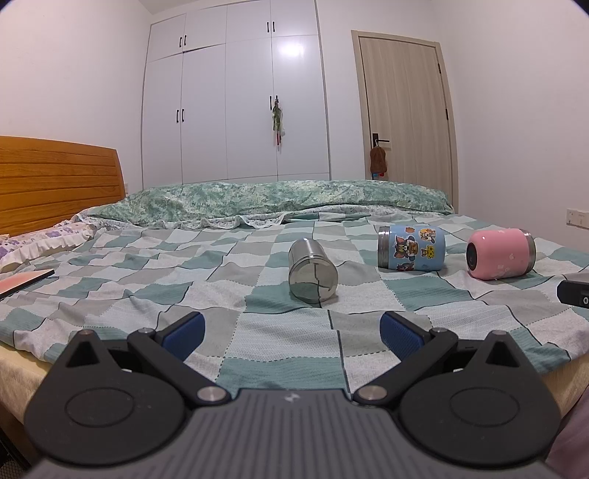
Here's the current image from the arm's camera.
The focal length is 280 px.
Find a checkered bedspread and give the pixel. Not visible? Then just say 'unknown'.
258,331
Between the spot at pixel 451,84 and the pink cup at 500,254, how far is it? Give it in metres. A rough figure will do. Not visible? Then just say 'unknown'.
2.58 meters
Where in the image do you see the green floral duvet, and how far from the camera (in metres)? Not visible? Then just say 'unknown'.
276,201, 1.13 meters
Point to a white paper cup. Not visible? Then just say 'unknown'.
unknown
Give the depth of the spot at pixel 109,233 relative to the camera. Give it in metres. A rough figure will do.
0.88 meters
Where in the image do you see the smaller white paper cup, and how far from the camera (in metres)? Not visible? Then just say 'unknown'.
unknown
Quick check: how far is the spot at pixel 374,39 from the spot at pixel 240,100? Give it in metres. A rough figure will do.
1.40 meters
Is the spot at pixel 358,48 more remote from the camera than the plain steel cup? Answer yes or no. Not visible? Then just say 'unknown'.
yes
